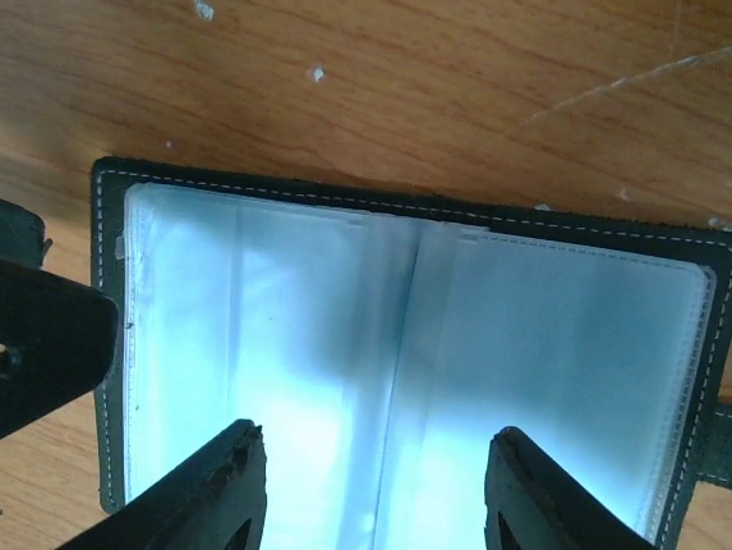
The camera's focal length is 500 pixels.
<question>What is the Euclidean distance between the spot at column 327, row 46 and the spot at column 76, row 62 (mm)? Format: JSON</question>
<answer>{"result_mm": 66}</answer>
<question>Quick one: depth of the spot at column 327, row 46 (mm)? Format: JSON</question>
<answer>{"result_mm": 118}</answer>
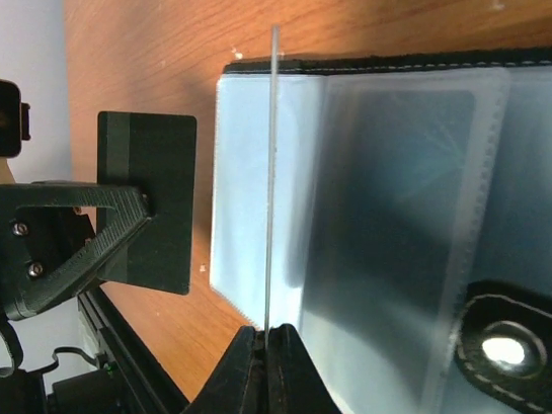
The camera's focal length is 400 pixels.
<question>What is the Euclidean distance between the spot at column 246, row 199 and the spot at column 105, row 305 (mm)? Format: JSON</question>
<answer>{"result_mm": 388}</answer>
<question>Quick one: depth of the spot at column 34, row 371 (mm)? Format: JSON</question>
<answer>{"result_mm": 364}</answer>
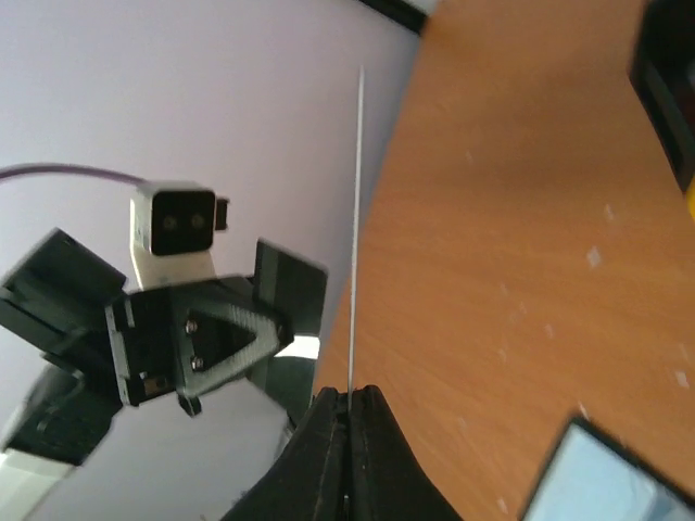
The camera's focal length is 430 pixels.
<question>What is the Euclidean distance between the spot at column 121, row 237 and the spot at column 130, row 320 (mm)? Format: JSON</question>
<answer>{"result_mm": 479}</answer>
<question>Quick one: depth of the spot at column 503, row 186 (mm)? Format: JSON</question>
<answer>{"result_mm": 460}</answer>
